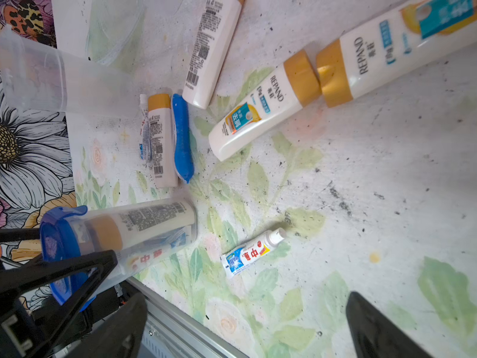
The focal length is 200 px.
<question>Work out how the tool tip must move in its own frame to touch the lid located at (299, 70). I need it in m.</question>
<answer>0.042 m to the right, then 0.094 m up, then 0.122 m forward.</answer>
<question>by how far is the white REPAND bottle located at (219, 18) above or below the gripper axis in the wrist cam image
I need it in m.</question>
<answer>0.138 m up.</answer>
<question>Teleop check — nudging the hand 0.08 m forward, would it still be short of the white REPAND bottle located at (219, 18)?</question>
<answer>Yes.</answer>
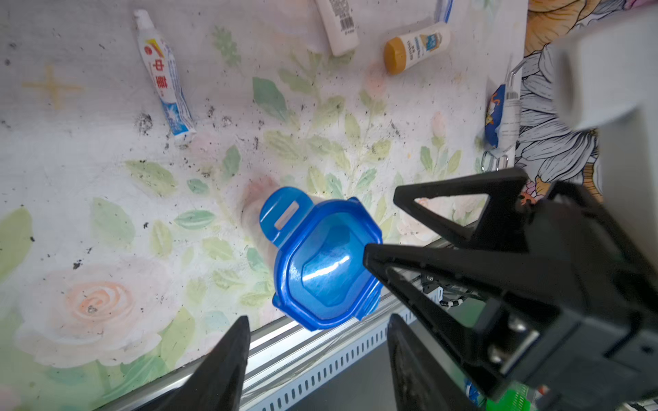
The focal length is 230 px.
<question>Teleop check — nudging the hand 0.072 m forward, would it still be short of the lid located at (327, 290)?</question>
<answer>No.</answer>
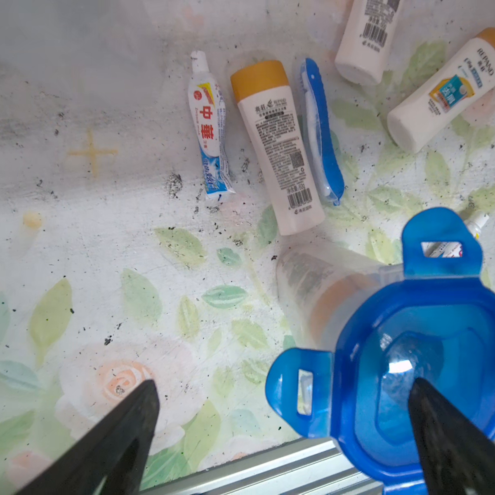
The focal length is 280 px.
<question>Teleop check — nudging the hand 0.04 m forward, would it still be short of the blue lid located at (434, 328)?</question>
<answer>No.</answer>
